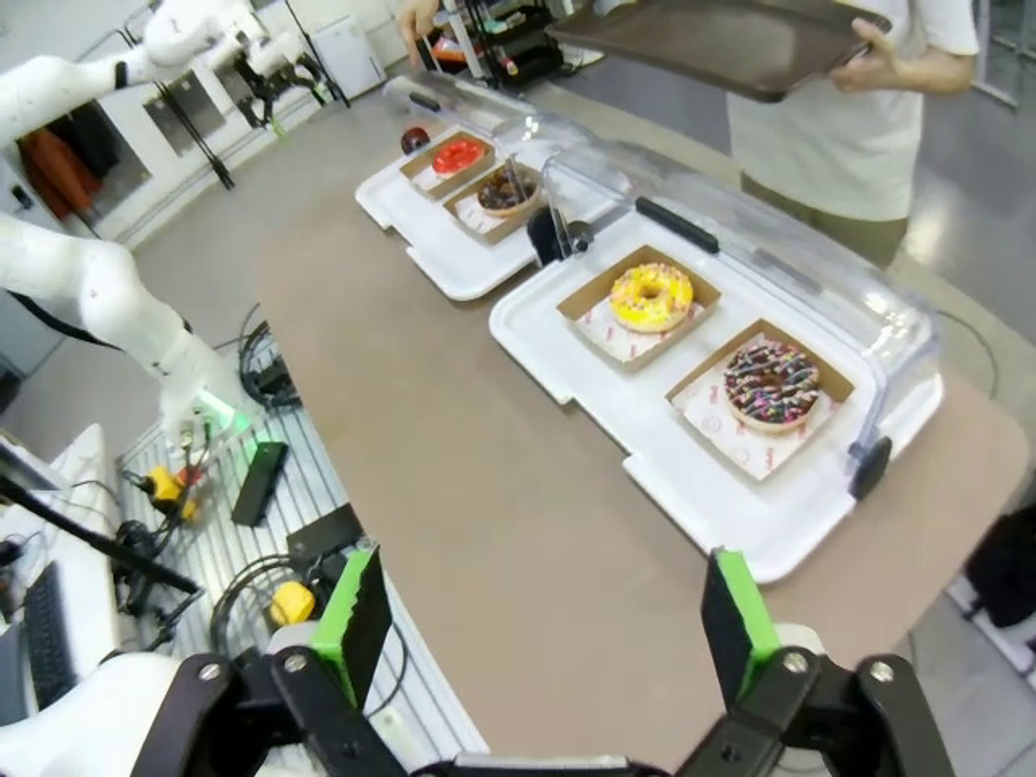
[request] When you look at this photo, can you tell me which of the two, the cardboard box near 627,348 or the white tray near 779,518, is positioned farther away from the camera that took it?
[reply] The cardboard box
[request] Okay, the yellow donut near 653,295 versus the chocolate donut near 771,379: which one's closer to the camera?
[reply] The chocolate donut
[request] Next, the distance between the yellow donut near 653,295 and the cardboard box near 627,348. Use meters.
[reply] 0.074 m
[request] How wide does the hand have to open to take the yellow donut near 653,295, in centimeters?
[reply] 9.1 cm
